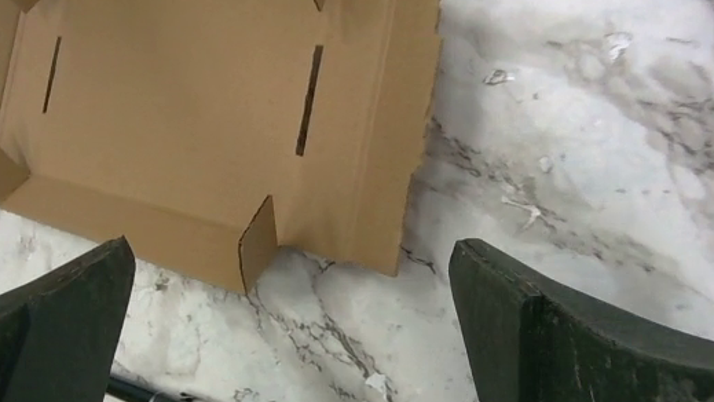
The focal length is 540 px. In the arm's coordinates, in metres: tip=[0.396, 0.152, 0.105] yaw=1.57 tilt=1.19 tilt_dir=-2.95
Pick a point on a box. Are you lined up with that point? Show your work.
Box: at (200, 84)
Where the gripper would land if lowered vertically: (365, 270)
Error right in the image ≈ -0.087 m
Error up in the image ≈ 0.098 m
Image right, in the arm's axes = (cos(yaw), sin(yaw)) = (cos(1.57), sin(1.57)) = (0.001, 1.000)
Image up, in the arm's axes = (-sin(yaw), cos(yaw)) = (-1.000, 0.001)
Move = error right · image right + error up · image up = -0.087 · (0.001, 1.000) + 0.098 · (-1.000, 0.001) = (-0.098, -0.087) m
New position = tip + move = (0.396, 0.152) + (-0.098, -0.087) = (0.298, 0.065) m
Length of the move = √((-0.098)² + (-0.087)²) = 0.131 m
Lined up (within 0.02 m)? 0.131 ≥ 0.02, so no
